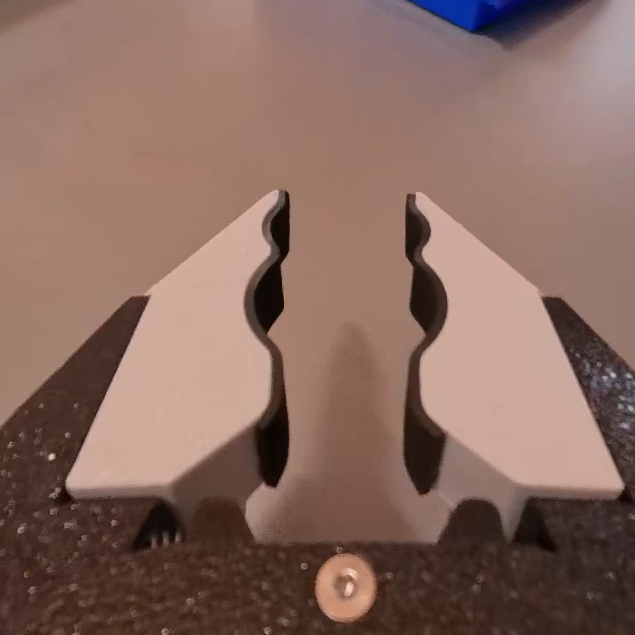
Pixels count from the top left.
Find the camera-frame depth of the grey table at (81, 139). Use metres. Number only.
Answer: 0.268
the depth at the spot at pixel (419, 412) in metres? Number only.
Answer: 0.075
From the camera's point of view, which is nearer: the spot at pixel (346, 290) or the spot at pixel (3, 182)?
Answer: spot at pixel (346, 290)
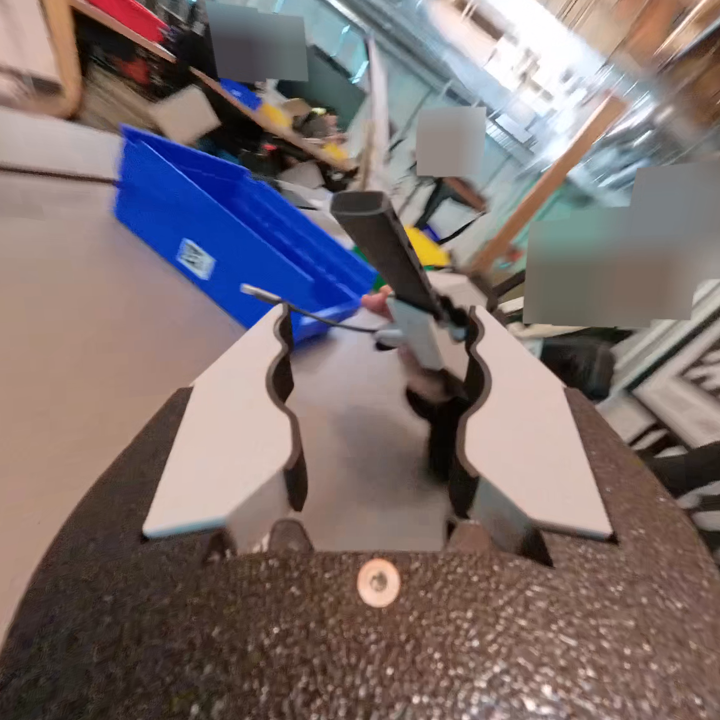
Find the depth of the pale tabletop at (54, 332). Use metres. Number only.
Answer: 0.272
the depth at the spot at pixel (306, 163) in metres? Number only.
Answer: 3.890
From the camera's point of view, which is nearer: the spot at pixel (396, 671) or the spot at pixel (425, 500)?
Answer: spot at pixel (396, 671)
